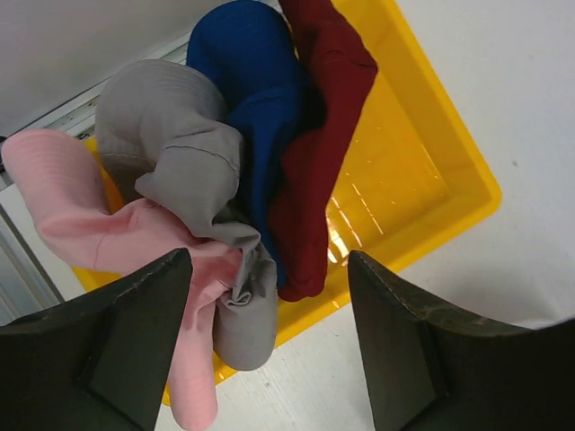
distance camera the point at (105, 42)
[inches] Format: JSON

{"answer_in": 13.1}

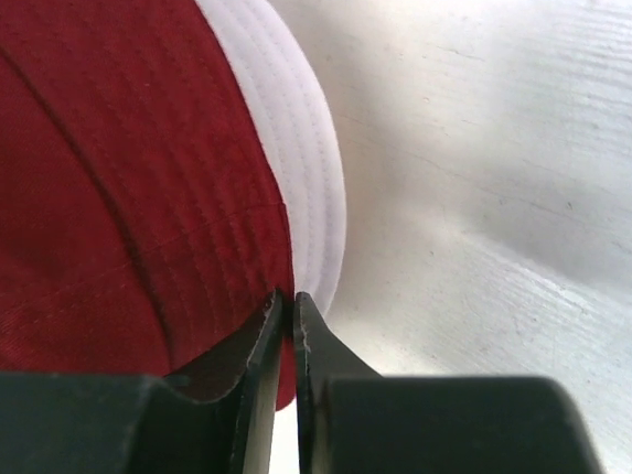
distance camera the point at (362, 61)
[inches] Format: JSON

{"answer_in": 8.1}

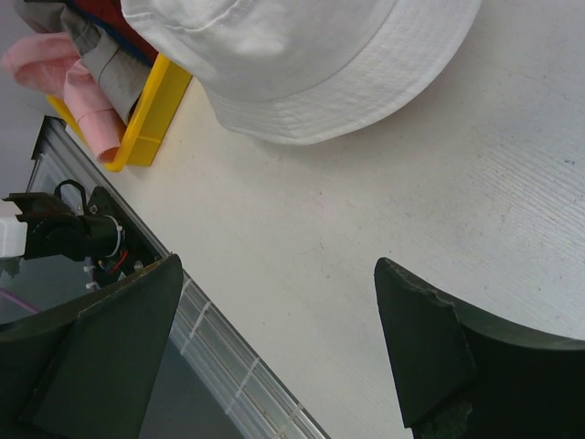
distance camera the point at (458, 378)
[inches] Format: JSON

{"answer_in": 3.0}

